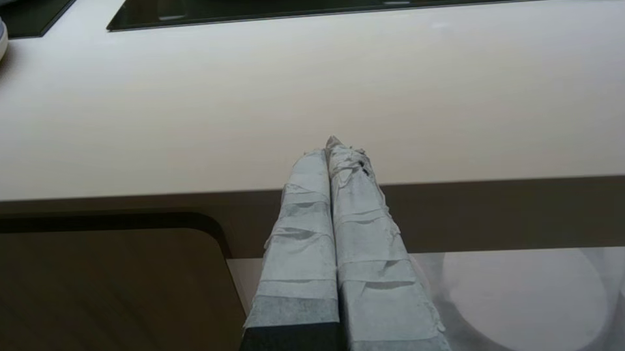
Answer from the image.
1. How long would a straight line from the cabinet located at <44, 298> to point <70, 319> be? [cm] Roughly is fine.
4 centimeters
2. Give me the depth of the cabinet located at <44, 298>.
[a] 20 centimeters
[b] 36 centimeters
b
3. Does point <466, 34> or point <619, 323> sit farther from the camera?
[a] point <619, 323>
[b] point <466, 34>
a
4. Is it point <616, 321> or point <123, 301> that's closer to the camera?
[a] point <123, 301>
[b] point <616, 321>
a
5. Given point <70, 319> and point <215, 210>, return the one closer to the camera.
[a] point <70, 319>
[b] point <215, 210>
b
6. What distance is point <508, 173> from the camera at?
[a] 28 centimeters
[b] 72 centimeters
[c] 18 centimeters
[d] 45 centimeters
a
